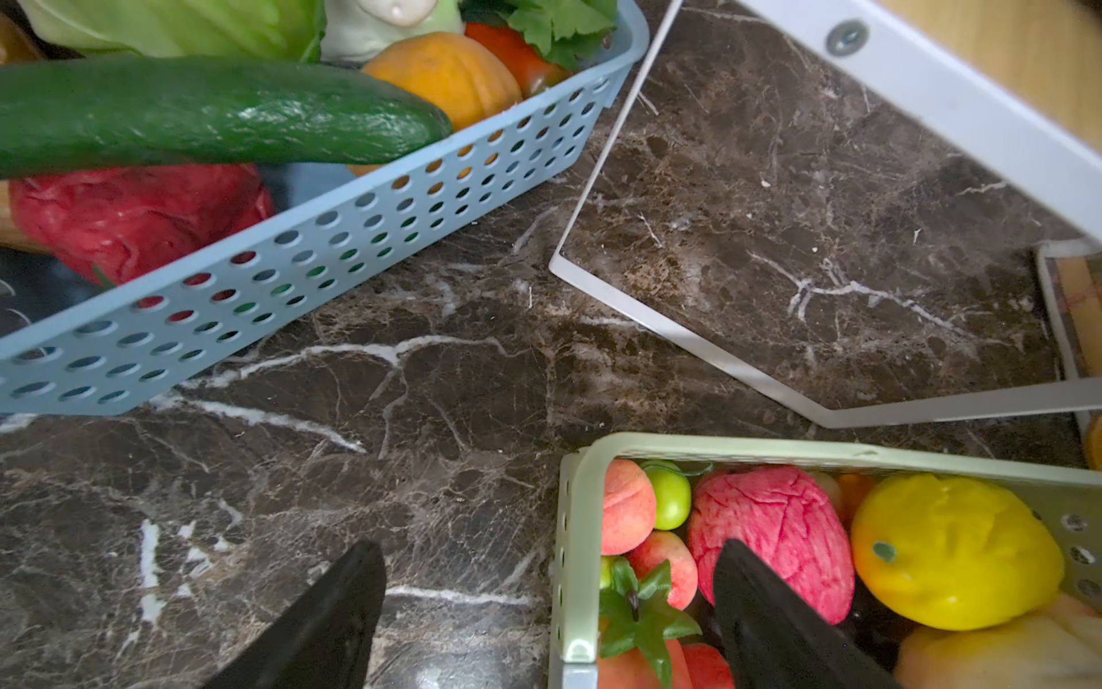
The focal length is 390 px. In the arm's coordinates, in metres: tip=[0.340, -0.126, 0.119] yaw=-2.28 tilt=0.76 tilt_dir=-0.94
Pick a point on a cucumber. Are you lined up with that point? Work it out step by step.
Cucumber: pixel (116, 111)
Going straight down, the gripper lands at: (497, 510)
Error right in the image ≈ -0.124 m
Error up in the image ≈ 0.119 m
Image right, in the arm's axes = (cos(yaw), sin(yaw)) = (cos(-2.28), sin(-2.28)) = (-0.651, -0.759)
Image up, in the arm's axes = (-sin(yaw), cos(yaw)) = (0.759, -0.651)
Move = error right × image right + error up × image up = -0.124 × (-0.651, -0.759) + 0.119 × (0.759, -0.651) = (0.171, 0.017) m
New position = tip + move = (0.340, -0.126) + (0.171, 0.017) = (0.511, -0.109) m
Distance to move = √(0.171² + 0.017²) = 0.172 m
Lined up (within 0.02 m)? 0.172 ≥ 0.02, so no
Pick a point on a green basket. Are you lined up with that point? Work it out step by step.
Green basket: pixel (575, 570)
Going straight down, the gripper lands at: (497, 510)
Error right in the image ≈ 0.017 m
Error up in the image ≈ -0.008 m
Image right, in the arm's axes = (cos(yaw), sin(yaw)) = (cos(-2.28), sin(-2.28)) = (-0.651, -0.759)
Image up, in the arm's axes = (-sin(yaw), cos(yaw)) = (0.759, -0.651)
Move = error right × image right + error up × image up = 0.017 × (-0.651, -0.759) + (-0.008) × (0.759, -0.651) = (-0.017, -0.008) m
New position = tip + move = (0.340, -0.126) + (-0.017, -0.008) = (0.323, -0.134) m
Distance to move = √((-0.017)² + (-0.008)²) = 0.019 m
Lined up (within 0.02 m)? 0.019 < 0.02, so yes
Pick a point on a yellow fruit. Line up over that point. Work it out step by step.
Yellow fruit: pixel (958, 558)
Going straight down, the gripper lands at: (497, 510)
Error right in the image ≈ 0.159 m
Error up in the image ≈ -0.011 m
Image right, in the arm's axes = (cos(yaw), sin(yaw)) = (cos(-2.28), sin(-2.28)) = (-0.651, -0.759)
Image up, in the arm's axes = (-sin(yaw), cos(yaw)) = (0.759, -0.651)
Move = error right × image right + error up × image up = 0.159 × (-0.651, -0.759) + (-0.011) × (0.759, -0.651) = (-0.112, -0.114) m
New position = tip + move = (0.340, -0.126) + (-0.112, -0.114) = (0.228, -0.240) m
Distance to move = √((-0.112)² + (-0.114)²) = 0.160 m
Lined up to begin with (within 0.02 m)? 0.160 ≥ 0.02, so no
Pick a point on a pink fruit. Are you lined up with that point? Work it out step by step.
Pink fruit: pixel (663, 546)
Going straight down, the gripper lands at: (497, 510)
Error right in the image ≈ 0.075 m
Error up in the image ≈ -0.014 m
Image right, in the arm's axes = (cos(yaw), sin(yaw)) = (cos(-2.28), sin(-2.28)) = (-0.651, -0.759)
Image up, in the arm's axes = (-sin(yaw), cos(yaw)) = (0.759, -0.651)
Move = error right × image right + error up × image up = 0.075 × (-0.651, -0.759) + (-0.014) × (0.759, -0.651) = (-0.059, -0.048) m
New position = tip + move = (0.340, -0.126) + (-0.059, -0.048) = (0.281, -0.174) m
Distance to move = √((-0.059)² + (-0.048)²) = 0.076 m
Lined up (within 0.02 m)? 0.076 ≥ 0.02, so no
